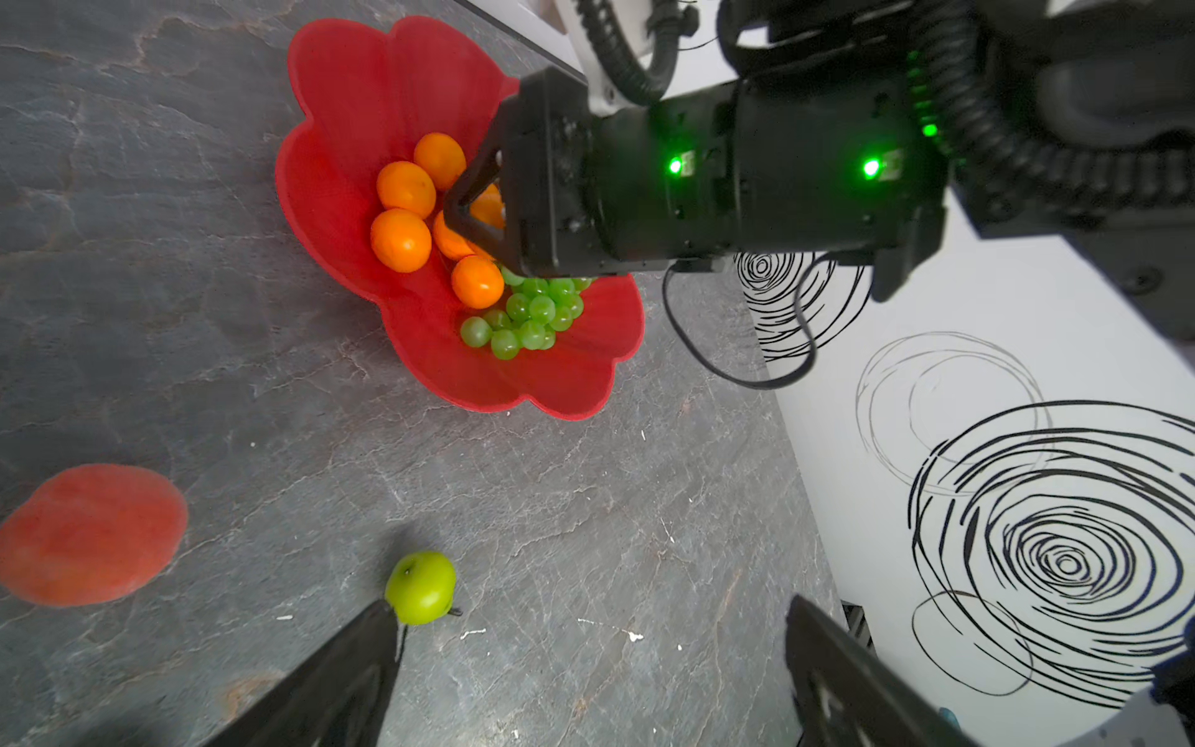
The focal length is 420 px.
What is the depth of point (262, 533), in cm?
18.2
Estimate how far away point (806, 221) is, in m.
0.134
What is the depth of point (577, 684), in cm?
26.9
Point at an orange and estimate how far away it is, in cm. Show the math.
Pixel: (400, 237)
Edges: (400, 209), (400, 271)
Span in pixels = 271 - 209 = 62 px
True span ≈ 3.3 cm
Distance from the camera = focal length · true span / span in pixels = 420 · 3.3 / 62 = 22.4 cm
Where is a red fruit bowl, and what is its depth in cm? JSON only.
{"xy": [383, 89], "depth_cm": 25.0}
